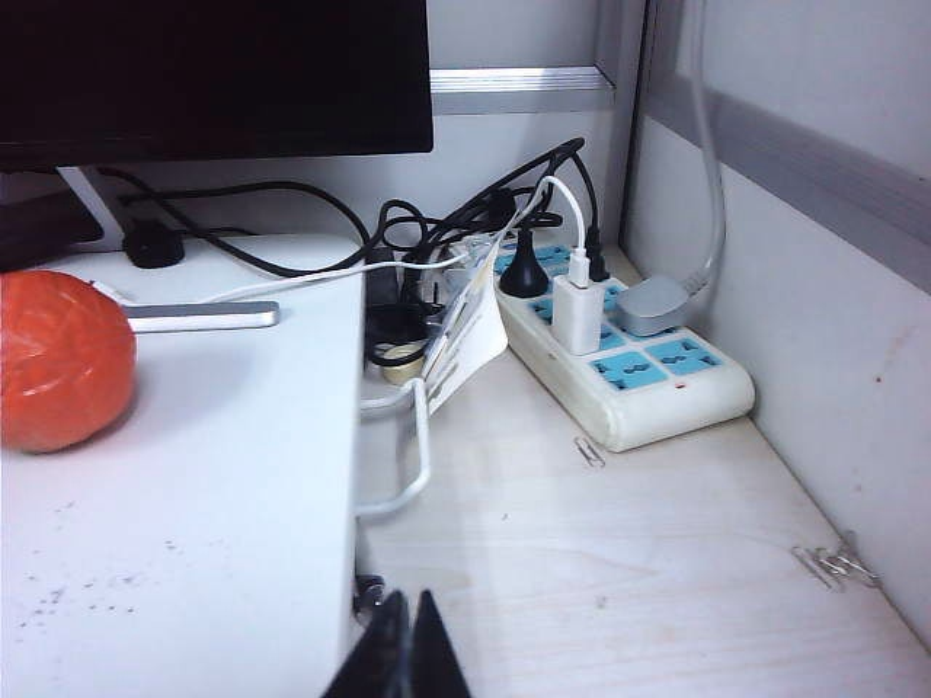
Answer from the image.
Identify whether the white power strip at 627,358 is left or right of the gripper in the image. Answer: Should be right.
would 0.1 metres of forward travel leave the gripper short of the white power strip at 627,358
Answer yes or no. Answer: yes
